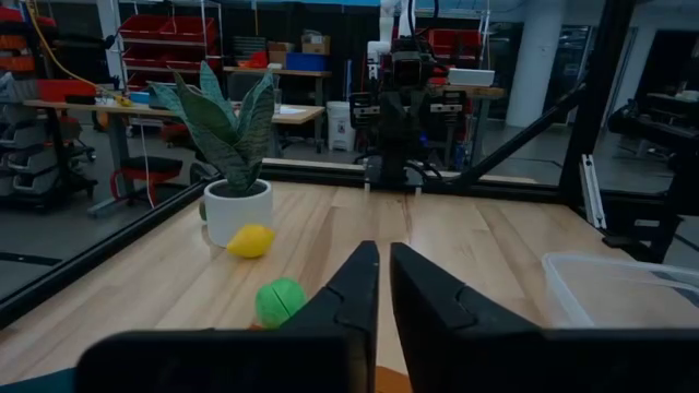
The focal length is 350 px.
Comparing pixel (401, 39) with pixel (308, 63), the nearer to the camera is pixel (401, 39).
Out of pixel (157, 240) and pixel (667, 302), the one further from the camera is pixel (157, 240).
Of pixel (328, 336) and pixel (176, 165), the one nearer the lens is pixel (328, 336).
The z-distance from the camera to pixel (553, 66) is 5.068 meters.
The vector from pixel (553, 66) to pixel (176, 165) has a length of 5.152 meters.
